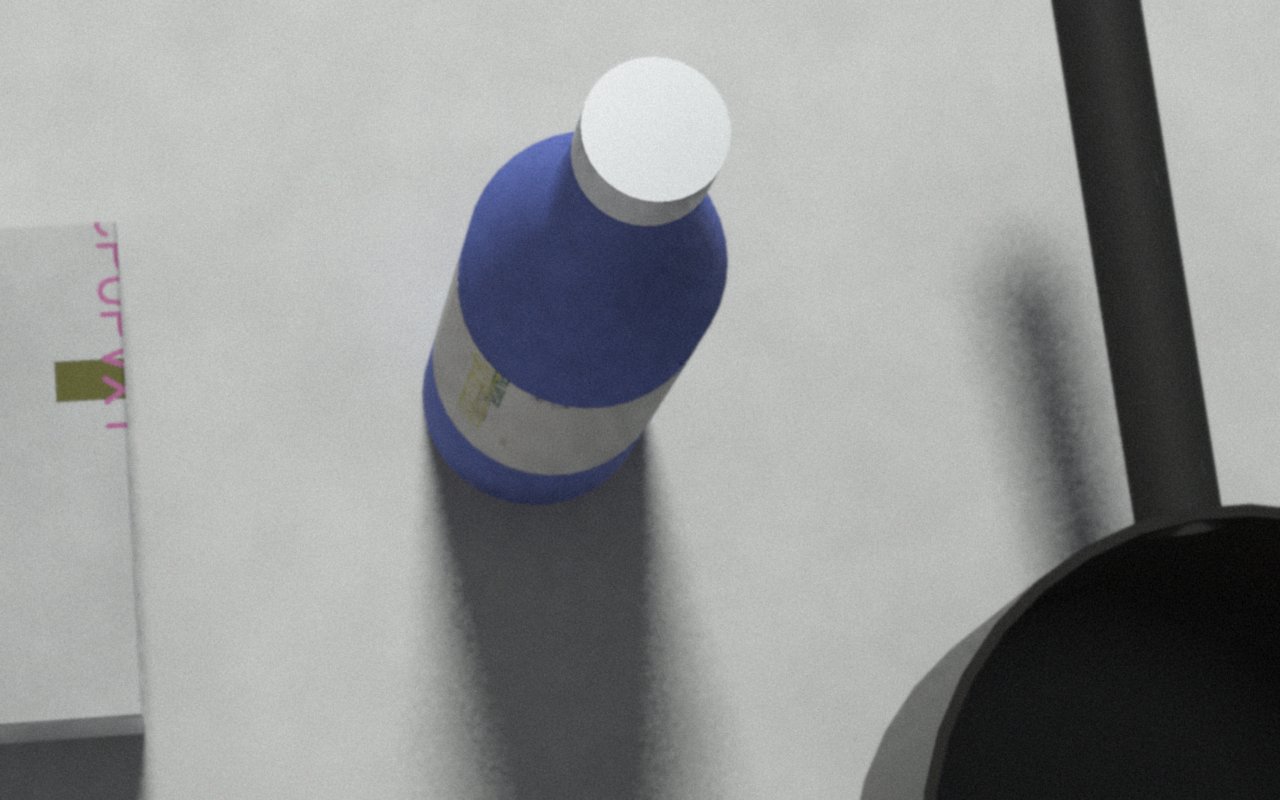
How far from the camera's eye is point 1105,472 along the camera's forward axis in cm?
86.2

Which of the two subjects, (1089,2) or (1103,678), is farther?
(1103,678)

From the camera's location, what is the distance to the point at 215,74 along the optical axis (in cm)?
85.3

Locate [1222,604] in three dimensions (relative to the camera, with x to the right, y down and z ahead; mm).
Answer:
(158, 56, 854)

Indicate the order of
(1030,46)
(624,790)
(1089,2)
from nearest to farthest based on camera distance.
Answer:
(1089,2) < (624,790) < (1030,46)

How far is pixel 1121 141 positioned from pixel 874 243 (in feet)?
0.39

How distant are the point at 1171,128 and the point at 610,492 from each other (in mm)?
194

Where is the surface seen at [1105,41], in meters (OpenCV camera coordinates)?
(0.113, -0.087, 0.765)

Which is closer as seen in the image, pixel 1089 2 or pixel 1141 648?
pixel 1089 2

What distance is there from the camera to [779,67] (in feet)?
2.87

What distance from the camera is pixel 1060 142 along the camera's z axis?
0.88 meters

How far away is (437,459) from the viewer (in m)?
0.84

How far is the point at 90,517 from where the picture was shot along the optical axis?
0.79 metres

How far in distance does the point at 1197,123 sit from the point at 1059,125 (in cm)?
4.0

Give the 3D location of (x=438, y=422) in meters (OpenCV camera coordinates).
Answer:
(-0.052, 0.006, 0.818)

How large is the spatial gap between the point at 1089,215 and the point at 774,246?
11.8 cm

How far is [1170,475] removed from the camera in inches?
30.05

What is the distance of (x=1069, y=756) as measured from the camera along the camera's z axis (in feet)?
2.75

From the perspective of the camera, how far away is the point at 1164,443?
0.76 meters

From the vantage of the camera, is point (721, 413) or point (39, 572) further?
point (721, 413)

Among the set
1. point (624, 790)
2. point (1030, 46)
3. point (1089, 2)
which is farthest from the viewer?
point (1030, 46)

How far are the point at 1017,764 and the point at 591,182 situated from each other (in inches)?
10.84

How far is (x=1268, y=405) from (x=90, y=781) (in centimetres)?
33.7
